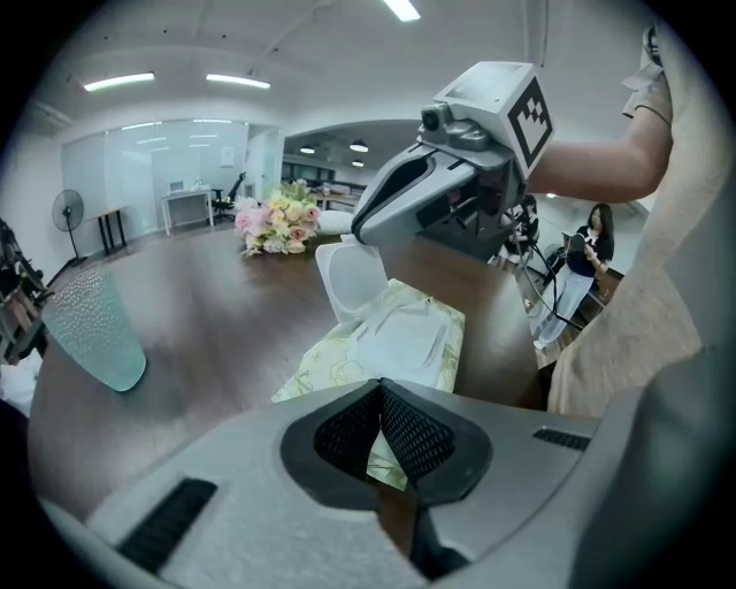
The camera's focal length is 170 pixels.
Distance of the spot at pixel 337,381 from the lens?

4.5 inches.

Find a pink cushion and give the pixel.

I can't spot any pink cushion.

Relative to the pale yellow-green wet wipes pack at 397,346, how far back does the spot at pixel 508,306 sit?

Close to 8.7 inches.

